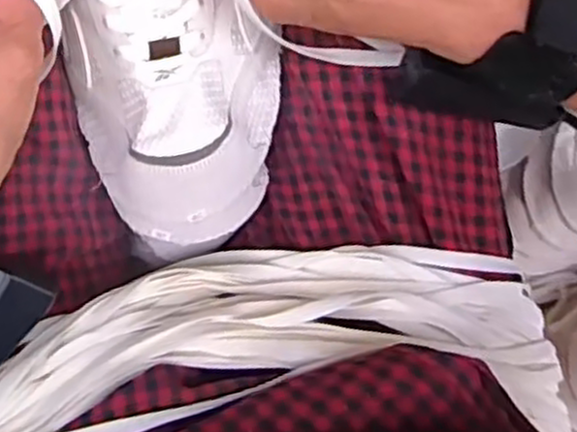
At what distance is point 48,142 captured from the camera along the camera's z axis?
1.216ft

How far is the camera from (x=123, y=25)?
34.8cm

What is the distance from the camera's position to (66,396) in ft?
1.118

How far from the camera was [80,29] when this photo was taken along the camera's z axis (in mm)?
362

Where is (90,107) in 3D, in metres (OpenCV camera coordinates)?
(-0.105, -0.058, 0.383)

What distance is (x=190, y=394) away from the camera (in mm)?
332

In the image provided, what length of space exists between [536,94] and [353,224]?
124mm

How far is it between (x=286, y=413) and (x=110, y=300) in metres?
0.106

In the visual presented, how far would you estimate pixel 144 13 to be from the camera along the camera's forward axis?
349mm

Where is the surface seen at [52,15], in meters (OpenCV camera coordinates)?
(-0.105, -0.090, 0.317)

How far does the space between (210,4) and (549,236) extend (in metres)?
0.473

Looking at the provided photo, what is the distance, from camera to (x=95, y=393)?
0.338 metres

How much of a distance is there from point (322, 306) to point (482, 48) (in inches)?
5.52

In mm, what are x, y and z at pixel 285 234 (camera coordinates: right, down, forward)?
(-4, 10, 418)

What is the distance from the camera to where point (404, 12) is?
0.982ft

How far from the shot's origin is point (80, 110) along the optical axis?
0.390 m
